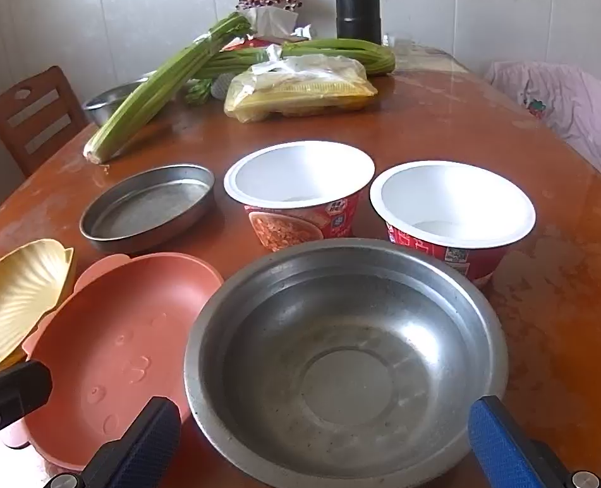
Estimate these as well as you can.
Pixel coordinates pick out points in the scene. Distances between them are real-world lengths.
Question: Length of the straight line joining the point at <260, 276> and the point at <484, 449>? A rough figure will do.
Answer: 15 centimeters

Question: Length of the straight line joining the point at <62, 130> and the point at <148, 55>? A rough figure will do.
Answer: 40 centimeters

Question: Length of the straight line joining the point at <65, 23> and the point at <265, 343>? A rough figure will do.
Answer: 148 centimeters

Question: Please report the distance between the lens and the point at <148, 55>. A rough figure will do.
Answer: 117 centimeters

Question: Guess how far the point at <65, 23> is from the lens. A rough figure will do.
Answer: 106 centimeters

